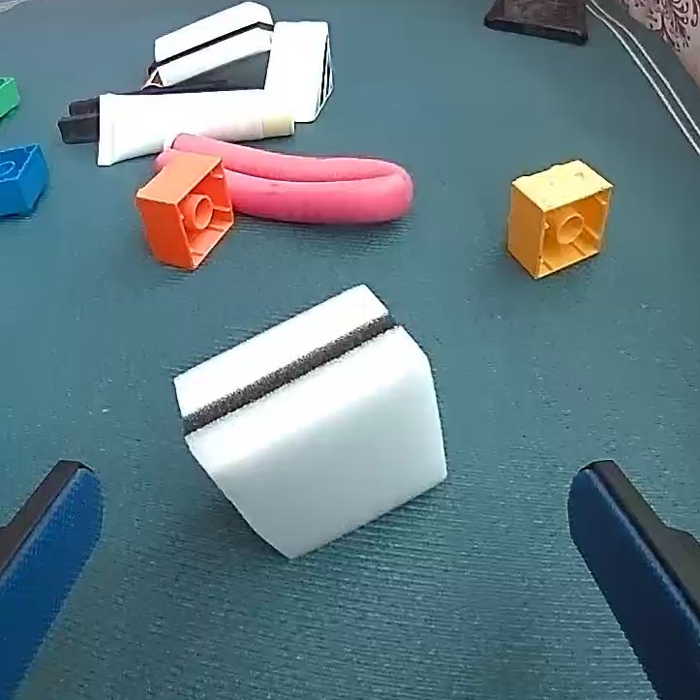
1. In comparison to the blue building block at x=10, y=178, how is the white foam sponge block at x=317, y=428 placed relative to the camera: closer or farther?
closer
2. Where is the white foam sponge block at x=317, y=428 relative to the blue building block at x=10, y=178 in the image, left or right?
right
3. In terms of width, is the white foam sponge block at x=317, y=428 larger than 20 mm?
Yep
4. relative to the blue building block at x=10, y=178, is the white foam sponge block at x=317, y=428 down or up in the photo
down
